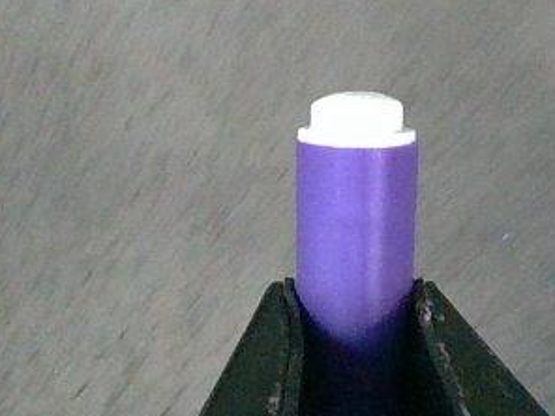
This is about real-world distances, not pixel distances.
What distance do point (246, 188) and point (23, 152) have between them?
0.08 meters

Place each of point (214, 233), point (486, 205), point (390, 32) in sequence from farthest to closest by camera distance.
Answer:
point (390, 32), point (486, 205), point (214, 233)

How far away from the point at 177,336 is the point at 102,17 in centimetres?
13.8

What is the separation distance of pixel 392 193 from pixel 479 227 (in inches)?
8.45

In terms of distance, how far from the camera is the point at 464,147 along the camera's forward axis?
309mm

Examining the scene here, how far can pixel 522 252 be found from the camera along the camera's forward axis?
11.53 inches

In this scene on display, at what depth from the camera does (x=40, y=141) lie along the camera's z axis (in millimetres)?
279

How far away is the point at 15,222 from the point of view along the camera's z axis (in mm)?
265

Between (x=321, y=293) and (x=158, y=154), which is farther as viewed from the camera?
(x=158, y=154)

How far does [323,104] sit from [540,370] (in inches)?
8.38

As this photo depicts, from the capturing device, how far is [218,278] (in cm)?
26.8

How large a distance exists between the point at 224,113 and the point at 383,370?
0.22 meters

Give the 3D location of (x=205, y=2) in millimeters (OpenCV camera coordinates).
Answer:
(-31, -89, 319)

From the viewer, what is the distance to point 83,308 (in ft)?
0.84

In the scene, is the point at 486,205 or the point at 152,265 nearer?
the point at 152,265

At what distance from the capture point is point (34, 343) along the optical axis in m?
0.25

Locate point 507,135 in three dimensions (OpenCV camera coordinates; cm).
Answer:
(9.7, -3.1, 31.5)

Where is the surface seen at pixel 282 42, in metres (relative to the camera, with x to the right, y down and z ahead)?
(0.002, -0.071, 0.317)

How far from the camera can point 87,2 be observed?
1.016ft

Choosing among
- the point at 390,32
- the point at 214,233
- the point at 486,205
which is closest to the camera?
the point at 214,233

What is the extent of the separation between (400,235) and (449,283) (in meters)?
0.20

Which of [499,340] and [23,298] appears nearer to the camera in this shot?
[23,298]

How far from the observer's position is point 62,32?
0.30m
